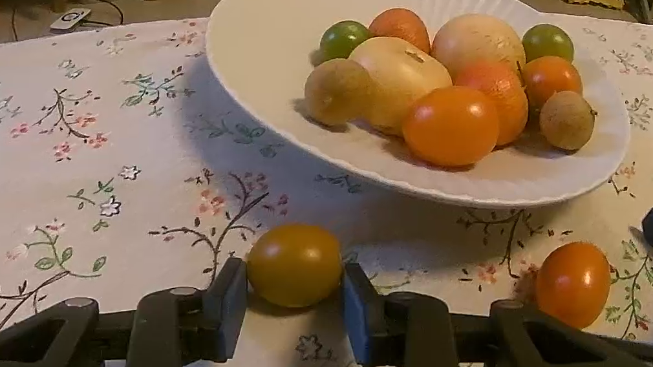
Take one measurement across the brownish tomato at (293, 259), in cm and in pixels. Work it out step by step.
Physical size ≈ 2.7 cm
Edges: (289, 223), (300, 308)
Apparent size = √((300 − 289)² + (308 − 223)²) = 86 px
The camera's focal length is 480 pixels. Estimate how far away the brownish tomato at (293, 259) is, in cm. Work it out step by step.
Depth = focal length × physical size / apparent size = 480 × 2.7 / 86 = 15.1 cm
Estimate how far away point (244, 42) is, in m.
0.221
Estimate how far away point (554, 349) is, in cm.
7.7
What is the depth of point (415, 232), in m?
0.187
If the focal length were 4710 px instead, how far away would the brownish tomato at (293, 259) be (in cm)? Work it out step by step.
Depth = focal length × physical size / apparent size = 4710 × 2.7 / 86 = 147.9 cm
